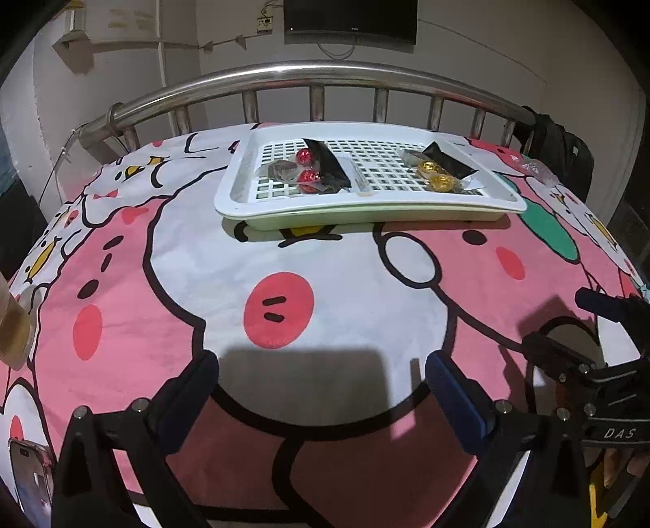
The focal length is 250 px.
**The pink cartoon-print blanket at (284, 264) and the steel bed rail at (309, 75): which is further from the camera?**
The steel bed rail

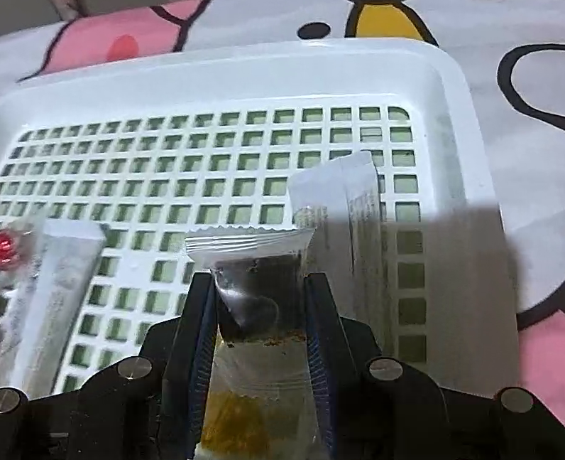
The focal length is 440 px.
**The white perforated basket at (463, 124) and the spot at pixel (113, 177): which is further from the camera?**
The spot at pixel (113, 177)

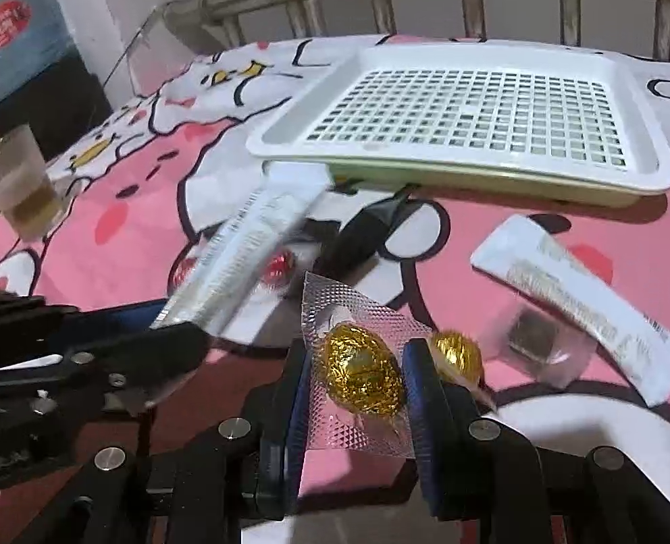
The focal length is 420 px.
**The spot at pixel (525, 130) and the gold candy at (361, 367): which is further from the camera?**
The spot at pixel (525, 130)

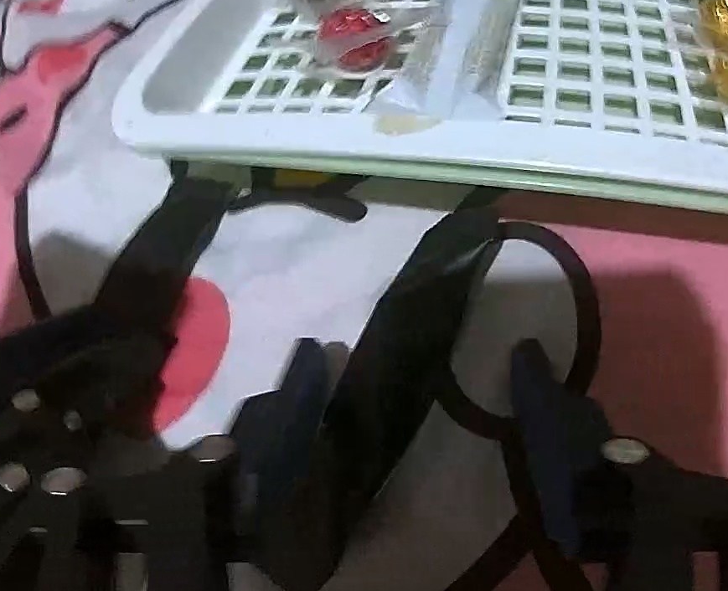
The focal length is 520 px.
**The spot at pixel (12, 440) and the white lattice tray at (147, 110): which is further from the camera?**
The white lattice tray at (147, 110)

